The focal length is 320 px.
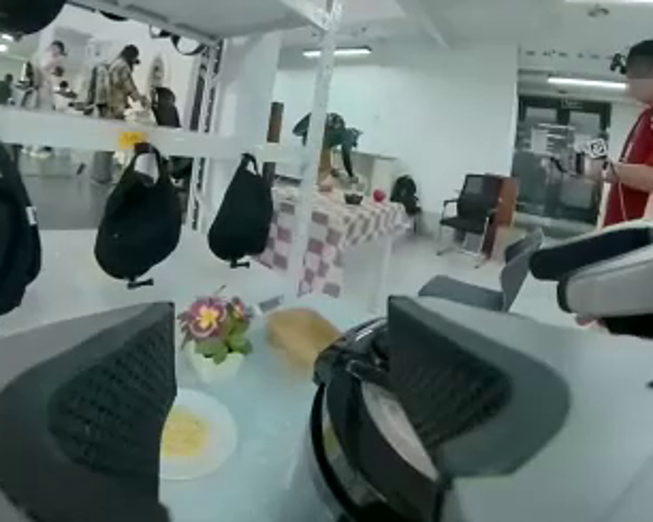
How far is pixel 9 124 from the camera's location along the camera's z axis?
11.90 inches

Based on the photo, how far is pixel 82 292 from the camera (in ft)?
2.10

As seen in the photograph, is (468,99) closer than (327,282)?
No

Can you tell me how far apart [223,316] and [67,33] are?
5125 mm

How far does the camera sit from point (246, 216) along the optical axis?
72.0cm

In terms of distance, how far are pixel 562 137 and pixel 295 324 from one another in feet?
18.30

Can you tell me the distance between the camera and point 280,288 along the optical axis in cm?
103.9

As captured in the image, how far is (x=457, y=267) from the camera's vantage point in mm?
3565

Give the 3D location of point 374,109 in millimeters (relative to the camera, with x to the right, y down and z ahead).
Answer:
(763, -2169, 4371)

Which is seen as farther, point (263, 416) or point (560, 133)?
point (560, 133)

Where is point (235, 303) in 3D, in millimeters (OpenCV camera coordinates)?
(-142, 72, 520)

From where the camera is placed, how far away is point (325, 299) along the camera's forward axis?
881 millimetres

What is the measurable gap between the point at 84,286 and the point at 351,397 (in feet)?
2.35

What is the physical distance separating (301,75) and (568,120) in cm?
438.8

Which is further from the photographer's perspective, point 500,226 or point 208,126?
point 500,226

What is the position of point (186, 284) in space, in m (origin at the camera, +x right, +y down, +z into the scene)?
(-0.373, 0.079, 0.854)

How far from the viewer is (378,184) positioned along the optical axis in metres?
4.34

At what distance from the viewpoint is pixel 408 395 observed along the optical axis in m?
0.09

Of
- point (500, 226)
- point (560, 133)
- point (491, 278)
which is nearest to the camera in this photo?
point (491, 278)

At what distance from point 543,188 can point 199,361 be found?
5.53m

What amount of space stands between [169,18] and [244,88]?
41.4 cm

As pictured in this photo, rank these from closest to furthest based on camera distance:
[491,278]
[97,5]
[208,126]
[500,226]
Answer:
[97,5] → [208,126] → [491,278] → [500,226]

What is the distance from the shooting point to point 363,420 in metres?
0.23
